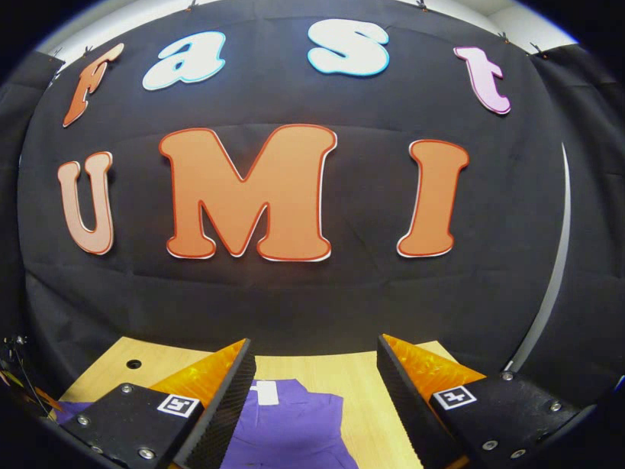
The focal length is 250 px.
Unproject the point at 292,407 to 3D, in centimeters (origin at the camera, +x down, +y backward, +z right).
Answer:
(44.9, -43.0, -4.2)

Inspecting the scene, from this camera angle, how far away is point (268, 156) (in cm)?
42.7

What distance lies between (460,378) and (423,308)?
60.3cm

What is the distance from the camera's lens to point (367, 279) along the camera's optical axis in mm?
547

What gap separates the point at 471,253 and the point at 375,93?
502mm

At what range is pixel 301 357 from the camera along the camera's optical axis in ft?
2.159

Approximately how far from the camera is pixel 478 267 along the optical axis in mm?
572

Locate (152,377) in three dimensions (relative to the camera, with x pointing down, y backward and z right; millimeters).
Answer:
(443, -453, -439)

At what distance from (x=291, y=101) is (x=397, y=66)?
0.261 m

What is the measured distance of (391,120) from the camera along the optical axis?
429 mm

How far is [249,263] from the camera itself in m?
0.503

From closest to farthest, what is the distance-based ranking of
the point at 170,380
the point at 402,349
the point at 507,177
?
the point at 170,380 → the point at 402,349 → the point at 507,177

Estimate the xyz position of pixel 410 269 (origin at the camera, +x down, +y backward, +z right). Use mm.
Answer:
(93, -549, 234)

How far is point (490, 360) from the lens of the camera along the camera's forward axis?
67.2cm

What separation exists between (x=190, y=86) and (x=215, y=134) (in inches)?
6.14

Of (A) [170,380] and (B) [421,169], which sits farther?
(B) [421,169]

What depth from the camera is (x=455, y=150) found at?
458 mm

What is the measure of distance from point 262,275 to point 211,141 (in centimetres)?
33.1

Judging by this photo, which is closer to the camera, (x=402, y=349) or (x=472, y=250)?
(x=402, y=349)

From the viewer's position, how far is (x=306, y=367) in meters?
0.610

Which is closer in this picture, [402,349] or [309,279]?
[402,349]

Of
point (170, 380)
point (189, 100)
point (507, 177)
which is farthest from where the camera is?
point (507, 177)

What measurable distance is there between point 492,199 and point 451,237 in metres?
0.174
